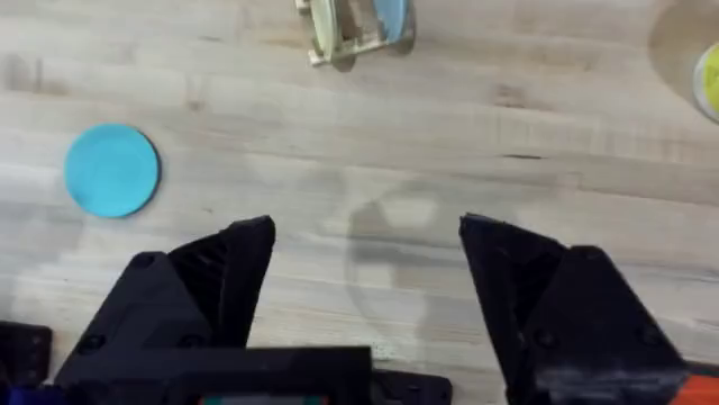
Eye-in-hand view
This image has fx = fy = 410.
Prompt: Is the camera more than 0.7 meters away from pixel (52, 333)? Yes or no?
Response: No.

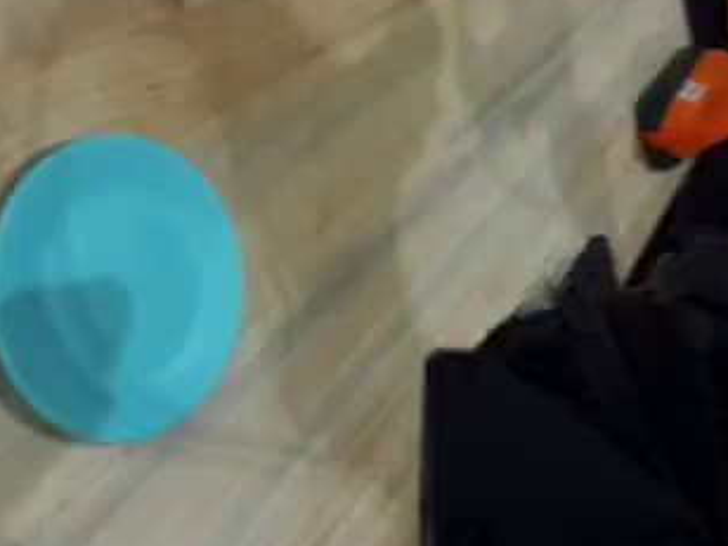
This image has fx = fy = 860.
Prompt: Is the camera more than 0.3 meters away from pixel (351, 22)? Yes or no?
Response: Yes.

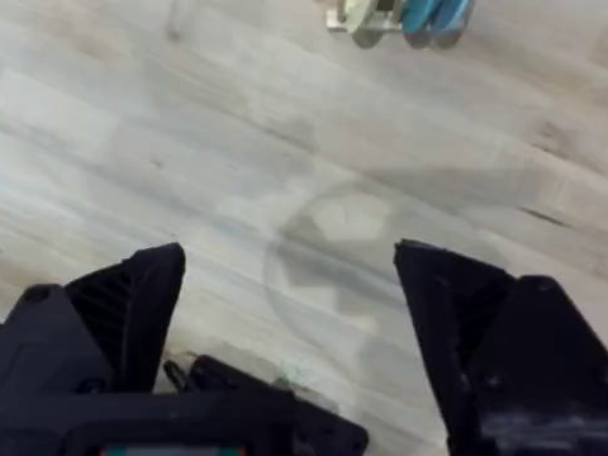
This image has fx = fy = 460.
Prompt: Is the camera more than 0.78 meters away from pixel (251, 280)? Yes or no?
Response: No.

